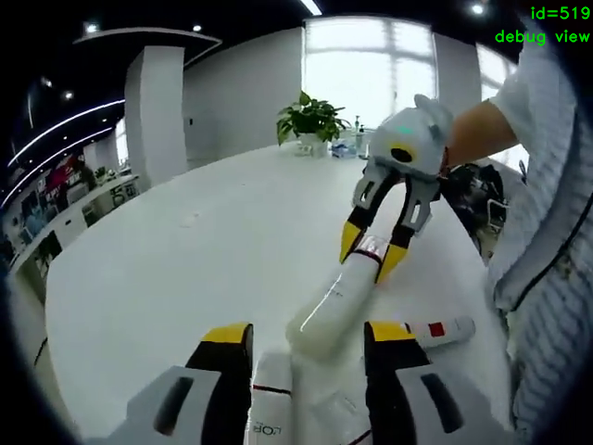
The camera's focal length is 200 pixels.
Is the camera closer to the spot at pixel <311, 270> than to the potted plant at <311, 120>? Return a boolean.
true

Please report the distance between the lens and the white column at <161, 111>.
1635 mm

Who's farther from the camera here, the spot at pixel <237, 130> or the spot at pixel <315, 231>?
the spot at pixel <237, 130>

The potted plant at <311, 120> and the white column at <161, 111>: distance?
2246 mm

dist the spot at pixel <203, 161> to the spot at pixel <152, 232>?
3216 mm

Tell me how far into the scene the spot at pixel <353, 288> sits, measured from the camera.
175 mm

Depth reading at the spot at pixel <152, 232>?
347 mm

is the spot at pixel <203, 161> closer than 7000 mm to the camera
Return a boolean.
true

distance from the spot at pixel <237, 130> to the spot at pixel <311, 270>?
2964 mm

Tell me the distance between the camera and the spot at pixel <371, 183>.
216 mm

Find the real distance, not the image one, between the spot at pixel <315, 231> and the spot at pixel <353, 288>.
175 mm

